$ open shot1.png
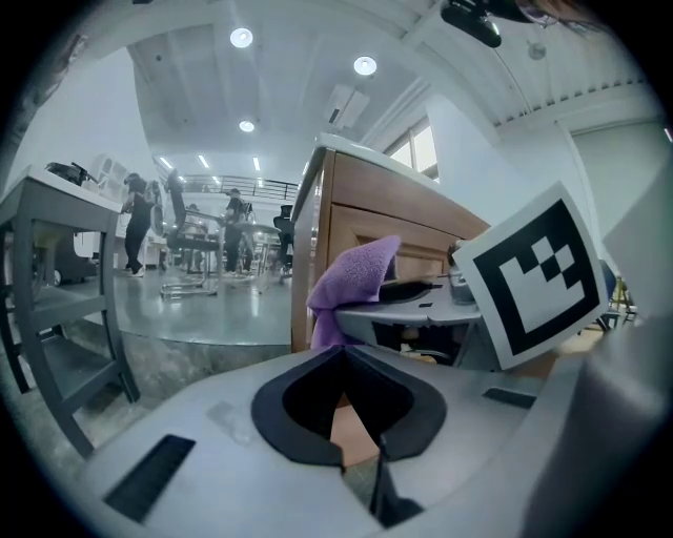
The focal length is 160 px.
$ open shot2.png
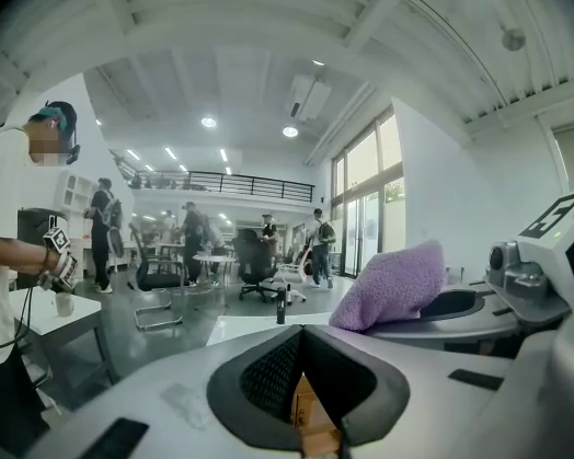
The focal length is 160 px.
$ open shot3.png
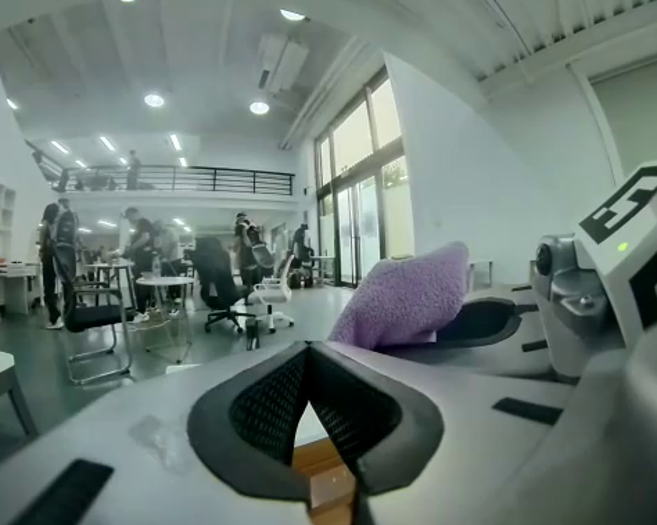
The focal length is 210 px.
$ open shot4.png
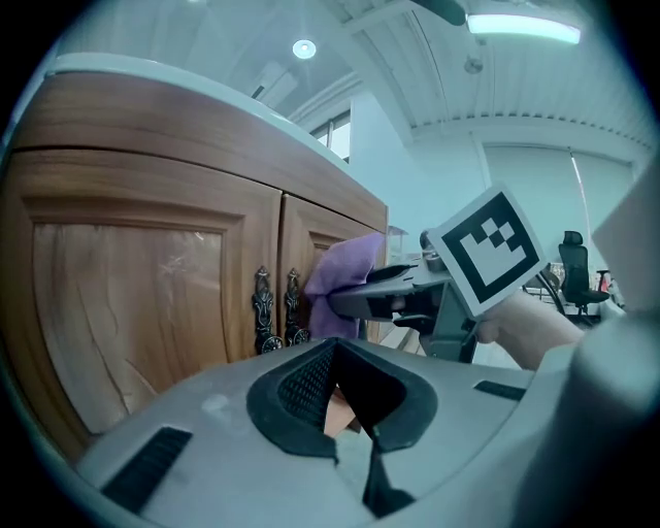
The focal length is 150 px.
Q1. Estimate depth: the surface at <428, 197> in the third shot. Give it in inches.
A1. 95.2

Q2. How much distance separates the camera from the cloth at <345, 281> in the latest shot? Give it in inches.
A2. 6.3

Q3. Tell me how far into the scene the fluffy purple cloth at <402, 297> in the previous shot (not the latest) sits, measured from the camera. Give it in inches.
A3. 4.2

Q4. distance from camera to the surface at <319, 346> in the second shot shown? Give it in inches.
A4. 3.1

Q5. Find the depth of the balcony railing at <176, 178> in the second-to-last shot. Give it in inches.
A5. 170.3

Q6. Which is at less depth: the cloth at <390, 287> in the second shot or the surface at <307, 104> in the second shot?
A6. cloth at <390, 287> in the second shot

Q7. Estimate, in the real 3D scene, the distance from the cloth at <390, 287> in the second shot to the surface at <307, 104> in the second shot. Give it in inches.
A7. 202.2

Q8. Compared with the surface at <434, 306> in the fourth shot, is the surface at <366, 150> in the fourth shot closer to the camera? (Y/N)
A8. N

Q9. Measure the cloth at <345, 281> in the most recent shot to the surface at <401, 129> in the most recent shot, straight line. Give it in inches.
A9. 110.7

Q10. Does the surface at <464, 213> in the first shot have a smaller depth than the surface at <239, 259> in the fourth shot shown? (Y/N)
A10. N

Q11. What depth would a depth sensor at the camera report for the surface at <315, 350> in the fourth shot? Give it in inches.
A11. 3.5

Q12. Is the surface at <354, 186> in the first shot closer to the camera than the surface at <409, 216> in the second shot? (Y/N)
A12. Y

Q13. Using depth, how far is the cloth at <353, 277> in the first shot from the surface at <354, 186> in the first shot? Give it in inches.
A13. 4.9

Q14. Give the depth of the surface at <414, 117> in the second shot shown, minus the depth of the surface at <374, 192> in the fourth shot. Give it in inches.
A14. 71.2

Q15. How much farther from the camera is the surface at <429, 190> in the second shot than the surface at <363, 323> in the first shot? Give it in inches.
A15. 71.8

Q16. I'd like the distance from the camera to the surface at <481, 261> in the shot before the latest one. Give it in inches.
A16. 76.1

